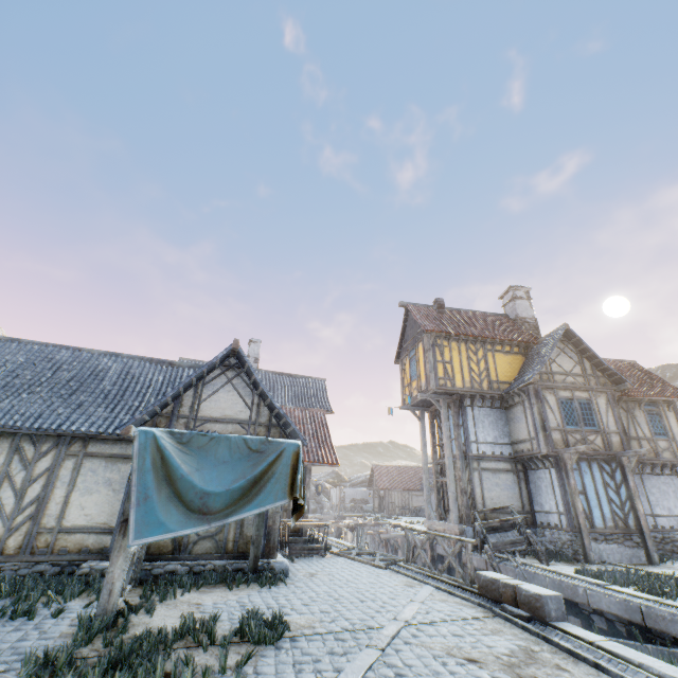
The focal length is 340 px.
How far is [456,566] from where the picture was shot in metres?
8.69

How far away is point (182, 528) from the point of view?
5.93 metres

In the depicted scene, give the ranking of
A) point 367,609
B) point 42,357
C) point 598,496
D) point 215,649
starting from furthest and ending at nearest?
point 598,496
point 42,357
point 367,609
point 215,649

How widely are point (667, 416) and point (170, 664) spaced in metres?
22.7

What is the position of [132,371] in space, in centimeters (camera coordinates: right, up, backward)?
(-713, -112, -1173)

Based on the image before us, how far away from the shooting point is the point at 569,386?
627 inches

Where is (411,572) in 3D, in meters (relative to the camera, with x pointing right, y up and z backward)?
(2.14, -6.89, -10.00)

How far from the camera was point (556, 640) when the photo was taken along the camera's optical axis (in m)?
5.36

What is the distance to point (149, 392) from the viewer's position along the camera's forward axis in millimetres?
11125

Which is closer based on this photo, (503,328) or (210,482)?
(210,482)

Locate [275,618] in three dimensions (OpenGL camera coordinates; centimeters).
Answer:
(-102, -451, -548)

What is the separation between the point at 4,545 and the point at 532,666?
36.2ft

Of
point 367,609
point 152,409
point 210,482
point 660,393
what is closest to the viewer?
point 210,482

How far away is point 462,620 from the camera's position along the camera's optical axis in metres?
6.39

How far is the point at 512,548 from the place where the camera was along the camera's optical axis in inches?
483

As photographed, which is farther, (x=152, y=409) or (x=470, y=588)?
(x=152, y=409)

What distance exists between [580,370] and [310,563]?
14.8 meters

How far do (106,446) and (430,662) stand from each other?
9143 mm

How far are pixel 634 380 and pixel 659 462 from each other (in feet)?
14.2

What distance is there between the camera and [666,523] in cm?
1552

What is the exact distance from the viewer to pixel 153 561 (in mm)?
8414

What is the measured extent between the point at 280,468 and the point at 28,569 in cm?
665

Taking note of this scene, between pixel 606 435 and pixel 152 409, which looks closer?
pixel 152 409
